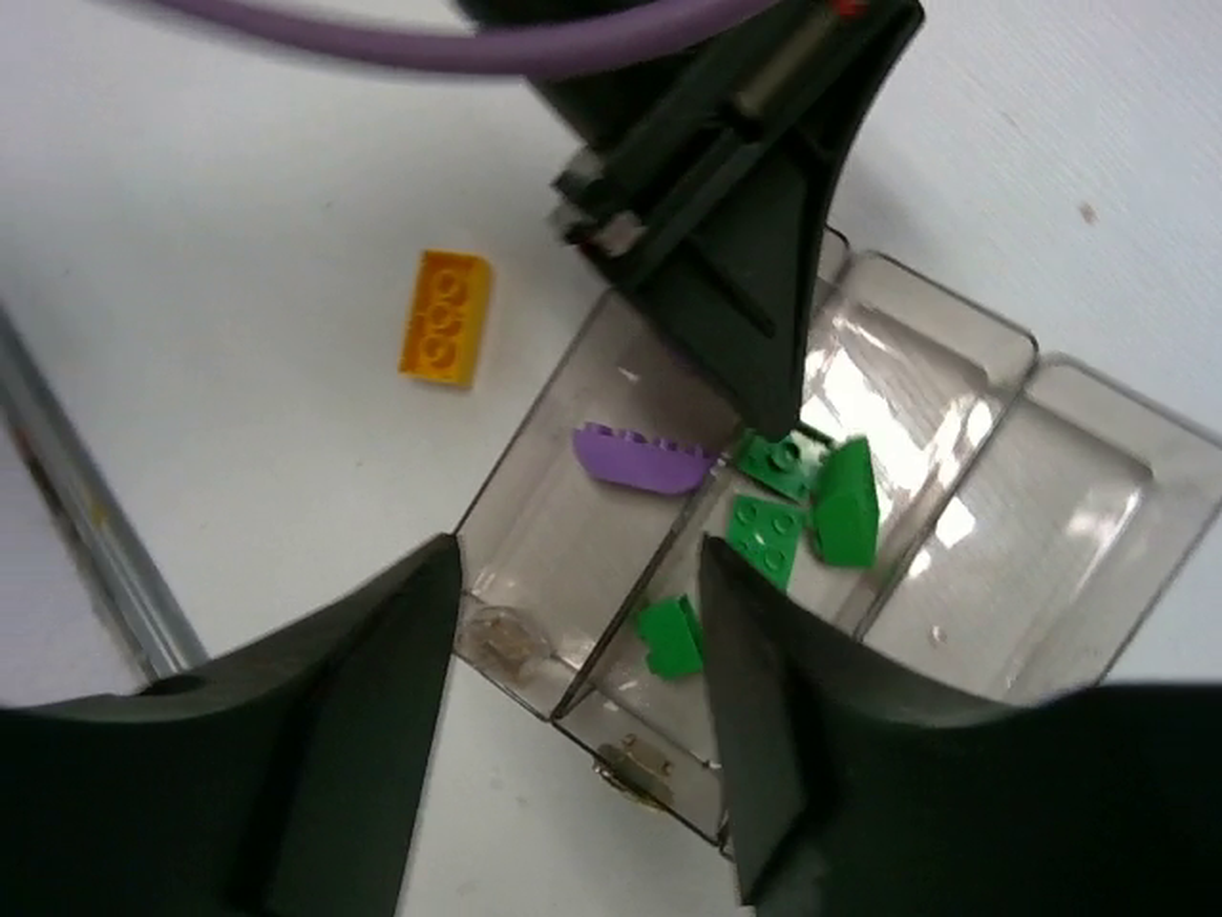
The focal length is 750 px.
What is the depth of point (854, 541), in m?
0.311
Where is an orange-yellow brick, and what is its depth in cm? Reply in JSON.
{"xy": [447, 314], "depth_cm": 37.3}
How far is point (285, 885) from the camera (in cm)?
7.4
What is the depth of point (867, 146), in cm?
34.9
